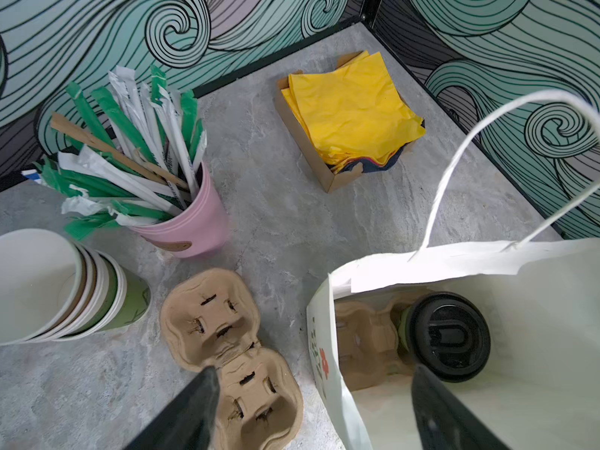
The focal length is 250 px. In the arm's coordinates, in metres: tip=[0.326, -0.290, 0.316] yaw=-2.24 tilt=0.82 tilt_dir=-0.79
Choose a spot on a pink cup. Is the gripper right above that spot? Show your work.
Pink cup: at (194, 233)
Going straight down, the gripper lands at: (286, 341)
Offset right in the picture ≈ -0.117 m
Offset up in the picture ≈ 0.119 m
Picture right, in the arm's axes = (cos(yaw), sin(yaw)) = (cos(-2.24), sin(-2.24)) = (-0.620, -0.784)
Picture up, in the arm's axes = (-sin(yaw), cos(yaw)) = (0.784, -0.620)
Move = offset right × picture right + offset up × picture up = -0.117 × (-0.620, -0.784) + 0.119 × (0.784, -0.620) = (0.166, 0.018) m
Goal = tip + move = (0.326, -0.290) + (0.166, 0.018) = (0.492, -0.272) m
Length of the move = √(0.166² + 0.018²) = 0.167 m
Lined up (within 0.02 m)? 0.167 ≥ 0.02, so no
